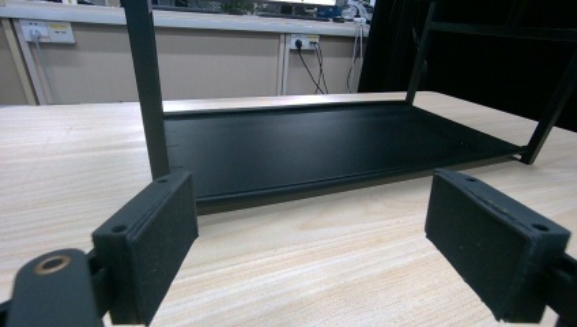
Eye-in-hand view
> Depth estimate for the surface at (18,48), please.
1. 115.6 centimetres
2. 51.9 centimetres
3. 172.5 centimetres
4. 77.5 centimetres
1
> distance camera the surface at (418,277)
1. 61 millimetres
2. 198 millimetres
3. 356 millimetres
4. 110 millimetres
2
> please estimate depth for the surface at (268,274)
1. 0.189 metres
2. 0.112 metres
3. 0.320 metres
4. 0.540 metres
1
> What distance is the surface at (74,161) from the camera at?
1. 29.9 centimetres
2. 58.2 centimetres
1
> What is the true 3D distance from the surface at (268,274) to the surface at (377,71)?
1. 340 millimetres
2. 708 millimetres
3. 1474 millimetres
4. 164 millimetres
3
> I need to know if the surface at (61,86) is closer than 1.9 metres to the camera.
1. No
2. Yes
2
